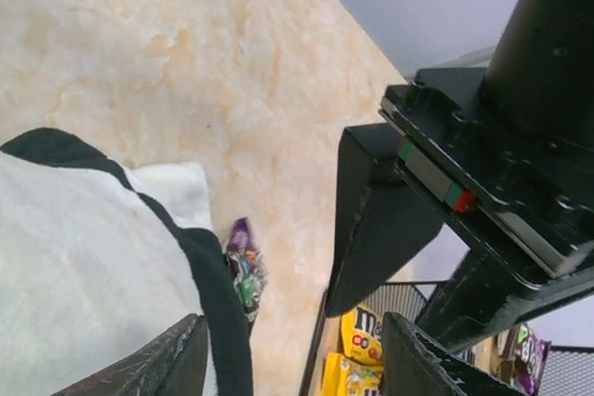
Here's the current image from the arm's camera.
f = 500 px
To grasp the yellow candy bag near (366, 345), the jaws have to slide right.
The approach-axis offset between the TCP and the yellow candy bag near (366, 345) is 7.2 inches.
